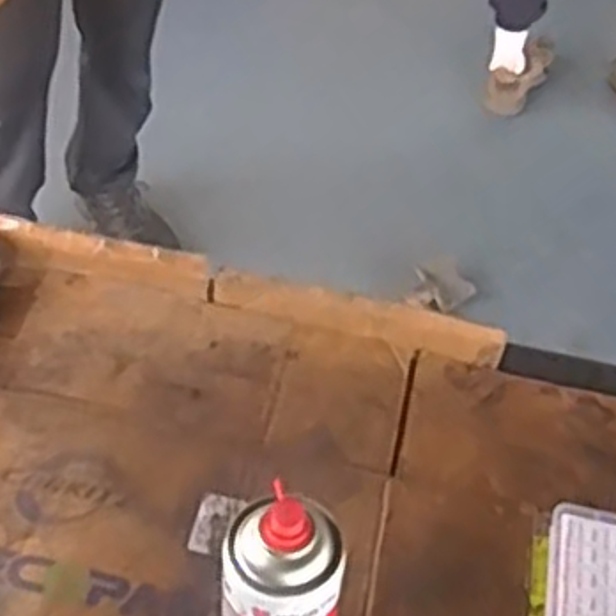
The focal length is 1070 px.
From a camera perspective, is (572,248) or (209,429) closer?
(209,429)

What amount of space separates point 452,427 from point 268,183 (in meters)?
1.640

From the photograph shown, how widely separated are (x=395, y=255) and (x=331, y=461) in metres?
1.609

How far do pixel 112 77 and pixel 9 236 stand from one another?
0.986 m

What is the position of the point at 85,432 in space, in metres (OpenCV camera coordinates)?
(-0.173, 0.097, 0.837)

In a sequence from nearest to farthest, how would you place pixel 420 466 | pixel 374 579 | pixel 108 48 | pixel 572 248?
pixel 374 579 → pixel 420 466 → pixel 108 48 → pixel 572 248

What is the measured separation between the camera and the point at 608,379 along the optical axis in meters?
0.915

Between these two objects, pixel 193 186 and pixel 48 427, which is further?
pixel 193 186

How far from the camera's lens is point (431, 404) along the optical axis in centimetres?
88.5

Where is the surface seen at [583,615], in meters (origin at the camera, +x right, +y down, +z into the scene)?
(0.191, 0.213, 0.744)

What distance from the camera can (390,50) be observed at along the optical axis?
2.485 m

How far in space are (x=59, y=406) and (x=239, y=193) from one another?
63.98 inches

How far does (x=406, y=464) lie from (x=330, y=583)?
29.1 centimetres

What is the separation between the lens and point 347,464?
83.9 centimetres

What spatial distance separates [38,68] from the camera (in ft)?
5.489

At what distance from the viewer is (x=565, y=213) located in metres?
2.322

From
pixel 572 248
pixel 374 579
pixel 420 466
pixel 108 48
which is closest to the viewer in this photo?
pixel 374 579

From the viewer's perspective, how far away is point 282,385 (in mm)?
885

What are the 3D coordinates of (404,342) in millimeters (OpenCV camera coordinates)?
(82, 29, 906)

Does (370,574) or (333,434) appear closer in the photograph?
(370,574)

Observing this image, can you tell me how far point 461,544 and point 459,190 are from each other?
1718 millimetres

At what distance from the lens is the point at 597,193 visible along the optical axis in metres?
2.359

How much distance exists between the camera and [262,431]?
0.858 m
